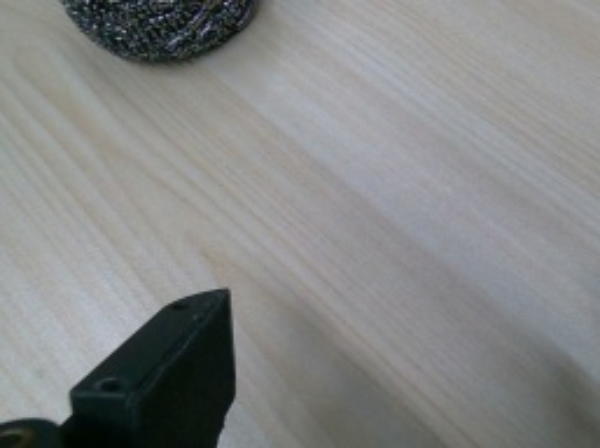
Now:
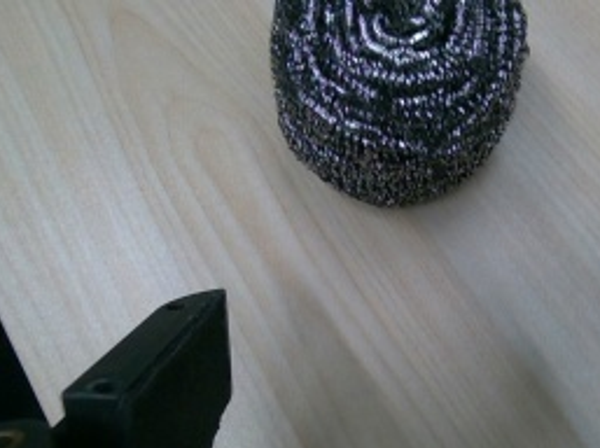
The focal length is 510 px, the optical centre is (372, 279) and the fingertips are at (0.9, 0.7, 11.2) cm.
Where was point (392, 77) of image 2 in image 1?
out of view
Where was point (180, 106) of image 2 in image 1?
out of view
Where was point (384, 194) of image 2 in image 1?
[165, 49]
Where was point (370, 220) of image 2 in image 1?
[167, 81]
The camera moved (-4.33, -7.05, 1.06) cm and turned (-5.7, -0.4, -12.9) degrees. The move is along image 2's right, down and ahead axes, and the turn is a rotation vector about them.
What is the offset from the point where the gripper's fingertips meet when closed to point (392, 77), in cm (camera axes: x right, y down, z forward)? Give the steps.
Match in image 1: out of view, so can't triangulate
Depth ≈ 10.1 cm
Right of the camera = (x − centre x) × depth / focal length = (392 − 372) × 10.1 / 510 = 0.4 cm
Down from the camera = (y − centre y) × depth / focal length = (77 − 279) × 10.1 / 510 = -4.0 cm
Offset = (right, down, depth) − fingertips = (0.4, -4.0, 10.1) − (0.9, 0.7, 11.2) = (-0.5, -4.7, -1.1) cm
Between the fingers? no
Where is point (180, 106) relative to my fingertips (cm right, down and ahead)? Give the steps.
Match in image 1: out of view, so can't triangulate
Depth ≈ 14.5 cm
Right of the camera = (x − centre x) × depth / focal length = (180 − 372) × 14.5 / 510 = -5.5 cm
Down from the camera = (y − centre y) × depth / focal length = (106 − 279) × 14.5 / 510 = -4.9 cm
Offset = (right, down, depth) − fingertips = (-5.5, -4.9, 14.5) − (0.9, 0.7, 11.2) = (-6.4, -5.6, 3.3) cm
Between the fingers? no
